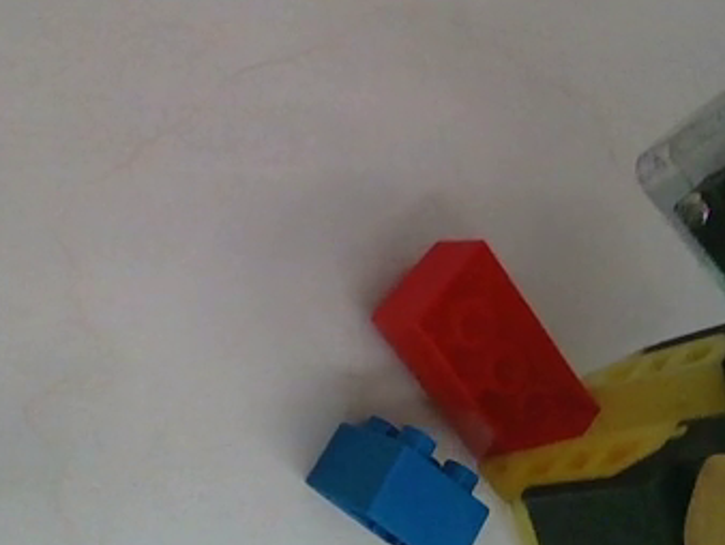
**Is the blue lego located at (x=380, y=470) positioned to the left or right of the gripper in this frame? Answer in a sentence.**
To reach the blue lego located at (x=380, y=470), the hand has to go right.

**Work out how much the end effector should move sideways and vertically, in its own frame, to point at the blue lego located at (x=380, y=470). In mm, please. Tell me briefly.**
It's 29 millimeters to the right and 76 millimeters down.

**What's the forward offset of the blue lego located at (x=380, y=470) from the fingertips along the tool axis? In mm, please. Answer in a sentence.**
To be level with the blue lego located at (x=380, y=470), the gripper must still advance 84 millimeters.

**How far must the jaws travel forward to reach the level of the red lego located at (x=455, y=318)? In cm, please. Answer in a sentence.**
Measured along the approach axis, the fingertips are short of the red lego located at (x=455, y=318) by 11.4 centimeters.

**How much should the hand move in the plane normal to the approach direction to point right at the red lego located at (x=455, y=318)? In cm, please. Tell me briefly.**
Move 5.1 centimeters to the right and 5.3 centimeters down.

